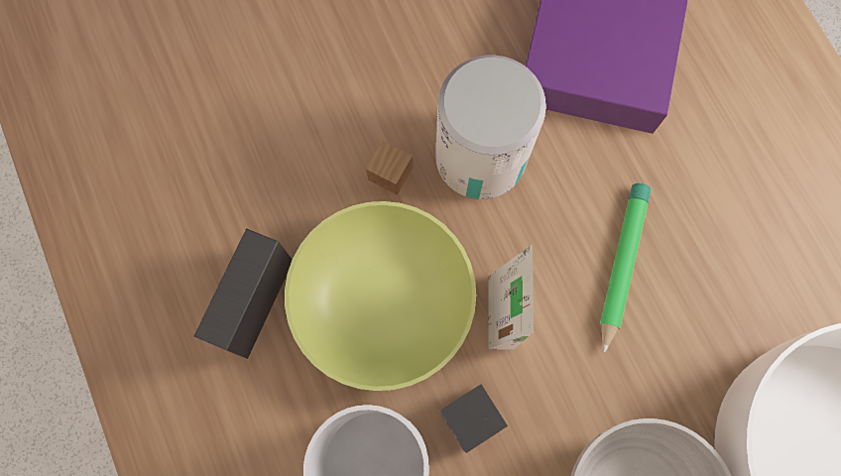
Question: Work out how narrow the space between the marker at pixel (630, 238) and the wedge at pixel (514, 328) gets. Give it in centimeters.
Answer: 6.6

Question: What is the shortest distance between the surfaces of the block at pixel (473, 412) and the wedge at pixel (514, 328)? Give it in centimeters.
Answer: 3.0

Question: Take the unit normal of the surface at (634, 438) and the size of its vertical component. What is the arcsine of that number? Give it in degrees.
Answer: 36

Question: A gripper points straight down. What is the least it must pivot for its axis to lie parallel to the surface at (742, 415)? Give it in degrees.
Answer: 1

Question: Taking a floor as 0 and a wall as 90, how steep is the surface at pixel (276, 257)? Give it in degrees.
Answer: 89

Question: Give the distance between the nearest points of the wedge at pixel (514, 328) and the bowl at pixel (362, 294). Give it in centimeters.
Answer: 1.9

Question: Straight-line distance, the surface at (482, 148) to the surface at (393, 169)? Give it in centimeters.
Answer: 10.4

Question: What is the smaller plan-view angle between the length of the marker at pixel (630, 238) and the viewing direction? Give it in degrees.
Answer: 17

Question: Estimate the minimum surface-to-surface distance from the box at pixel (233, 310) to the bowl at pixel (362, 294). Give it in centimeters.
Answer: 0.8

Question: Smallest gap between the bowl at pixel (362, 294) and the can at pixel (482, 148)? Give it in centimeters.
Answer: 3.6

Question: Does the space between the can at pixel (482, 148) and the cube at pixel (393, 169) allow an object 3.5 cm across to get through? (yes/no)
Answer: no

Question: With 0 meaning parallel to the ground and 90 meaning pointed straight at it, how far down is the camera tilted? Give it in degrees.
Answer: 76

